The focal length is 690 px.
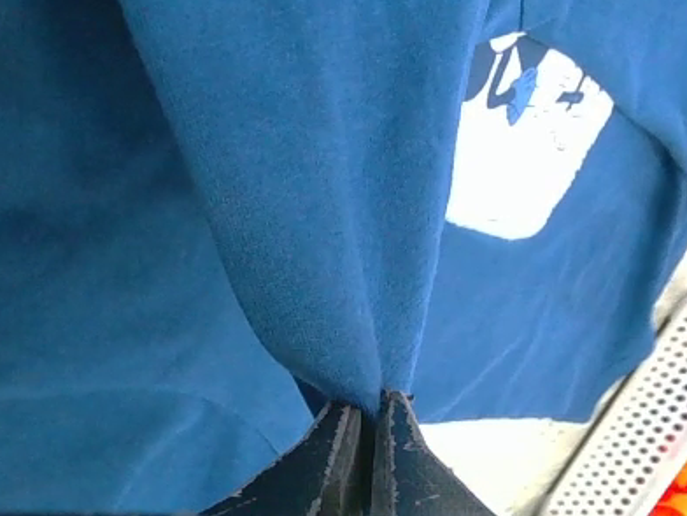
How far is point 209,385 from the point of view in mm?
244

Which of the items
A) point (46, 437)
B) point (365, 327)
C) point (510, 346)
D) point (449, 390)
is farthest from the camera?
point (510, 346)

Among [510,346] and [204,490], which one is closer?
[204,490]

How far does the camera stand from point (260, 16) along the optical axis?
161 millimetres

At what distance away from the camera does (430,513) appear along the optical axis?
7.8cm

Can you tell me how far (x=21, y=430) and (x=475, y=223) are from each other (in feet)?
0.666

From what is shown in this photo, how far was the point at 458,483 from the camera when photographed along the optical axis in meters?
0.089

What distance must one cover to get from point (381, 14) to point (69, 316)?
0.116 metres

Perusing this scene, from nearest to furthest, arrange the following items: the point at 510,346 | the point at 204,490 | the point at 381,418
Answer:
the point at 381,418, the point at 204,490, the point at 510,346

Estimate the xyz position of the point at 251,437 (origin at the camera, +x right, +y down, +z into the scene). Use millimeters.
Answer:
(-36, 70, 265)

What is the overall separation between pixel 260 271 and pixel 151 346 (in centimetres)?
8.2

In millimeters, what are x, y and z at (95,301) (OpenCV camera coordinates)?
(-69, 12, 198)

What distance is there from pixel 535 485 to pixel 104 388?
1.614 ft

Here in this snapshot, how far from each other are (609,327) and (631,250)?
0.241 ft

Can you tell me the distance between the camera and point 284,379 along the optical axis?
26.9cm

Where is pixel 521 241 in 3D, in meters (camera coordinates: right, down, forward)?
(0.093, -0.009, 0.353)

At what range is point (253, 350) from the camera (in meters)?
0.251

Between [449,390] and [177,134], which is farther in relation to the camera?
[449,390]

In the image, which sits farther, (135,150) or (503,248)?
(503,248)

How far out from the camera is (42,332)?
7.49 inches

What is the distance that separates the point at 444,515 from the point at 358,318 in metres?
0.076

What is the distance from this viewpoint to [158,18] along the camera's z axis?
15.0 centimetres

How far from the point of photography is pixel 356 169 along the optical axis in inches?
6.66
